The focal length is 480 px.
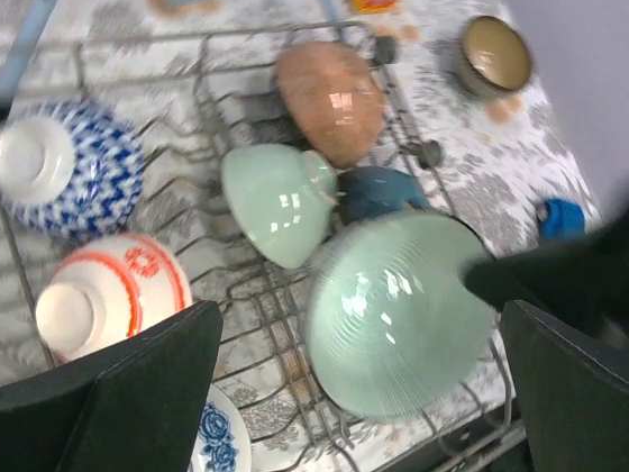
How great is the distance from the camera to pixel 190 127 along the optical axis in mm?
501

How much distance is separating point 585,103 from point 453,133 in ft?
0.888

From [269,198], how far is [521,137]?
1.402 feet

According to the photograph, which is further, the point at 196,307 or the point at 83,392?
the point at 196,307

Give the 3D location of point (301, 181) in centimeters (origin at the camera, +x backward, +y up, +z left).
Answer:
(-40.4, 4.5, 0.9)

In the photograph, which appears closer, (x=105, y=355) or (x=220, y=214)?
(x=105, y=355)

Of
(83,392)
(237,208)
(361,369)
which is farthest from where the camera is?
(237,208)

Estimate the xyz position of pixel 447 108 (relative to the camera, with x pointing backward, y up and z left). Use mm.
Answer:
(-622, 168, -176)

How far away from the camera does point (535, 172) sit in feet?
2.091

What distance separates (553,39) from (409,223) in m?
0.670

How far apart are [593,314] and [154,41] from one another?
0.492 meters

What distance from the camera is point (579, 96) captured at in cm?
71.6

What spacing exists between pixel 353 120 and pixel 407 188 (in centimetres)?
8.0

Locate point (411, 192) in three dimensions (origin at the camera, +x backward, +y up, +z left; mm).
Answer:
(-419, 38, -86)

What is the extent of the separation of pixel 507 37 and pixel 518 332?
0.600m

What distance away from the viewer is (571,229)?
57.6 centimetres

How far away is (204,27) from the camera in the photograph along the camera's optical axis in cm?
54.7

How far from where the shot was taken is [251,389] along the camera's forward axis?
440mm

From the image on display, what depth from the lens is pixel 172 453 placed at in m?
0.115

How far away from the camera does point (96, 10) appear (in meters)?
0.513

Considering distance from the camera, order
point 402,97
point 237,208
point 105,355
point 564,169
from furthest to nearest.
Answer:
point 564,169 > point 402,97 > point 237,208 > point 105,355

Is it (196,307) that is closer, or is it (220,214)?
(196,307)

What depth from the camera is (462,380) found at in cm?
25.8
